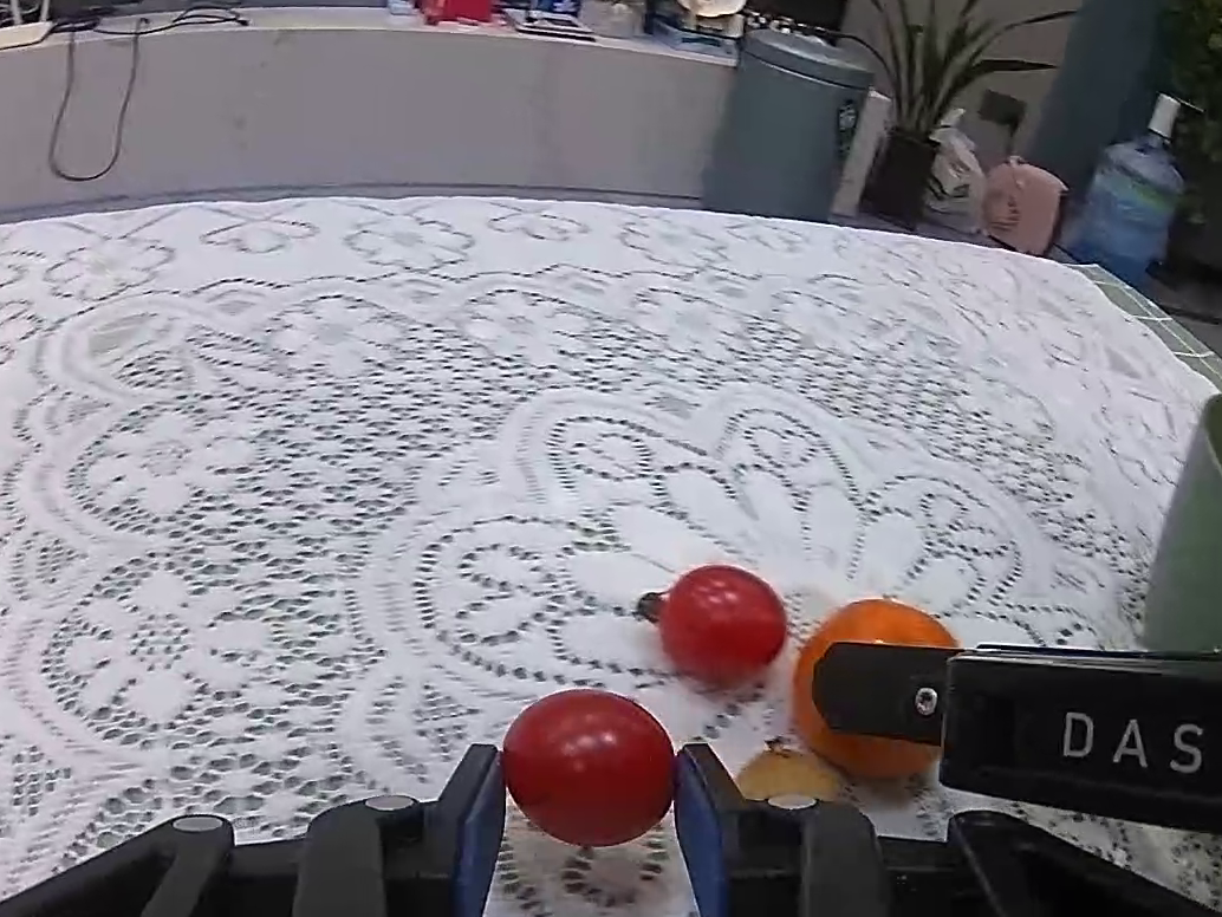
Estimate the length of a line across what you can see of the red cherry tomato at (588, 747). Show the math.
Real size ≈ 2.7 cm
Endpoints: (588, 689), (588, 845)
Size in the image = 845 − 689 = 156 px
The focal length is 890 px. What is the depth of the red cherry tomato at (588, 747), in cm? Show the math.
Depth = focal length × real size ÷ size in the image = 890 × 2.7 ÷ 156 = 15.4 cm
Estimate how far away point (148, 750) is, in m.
0.177
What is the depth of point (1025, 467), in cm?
34.6
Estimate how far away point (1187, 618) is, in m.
0.219
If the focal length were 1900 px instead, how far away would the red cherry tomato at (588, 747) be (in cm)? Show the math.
Depth = focal length × real size ÷ size in the image = 1900 × 2.7 ÷ 156 = 32.9 cm
